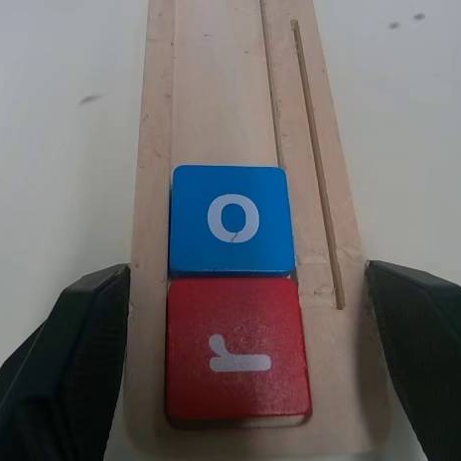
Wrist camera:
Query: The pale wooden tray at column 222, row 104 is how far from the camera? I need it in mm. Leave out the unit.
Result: 128
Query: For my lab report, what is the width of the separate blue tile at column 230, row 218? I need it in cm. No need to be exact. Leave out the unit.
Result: 3
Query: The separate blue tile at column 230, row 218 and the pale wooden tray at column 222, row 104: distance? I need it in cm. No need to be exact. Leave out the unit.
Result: 5
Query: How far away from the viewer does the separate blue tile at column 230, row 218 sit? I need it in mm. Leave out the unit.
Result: 101
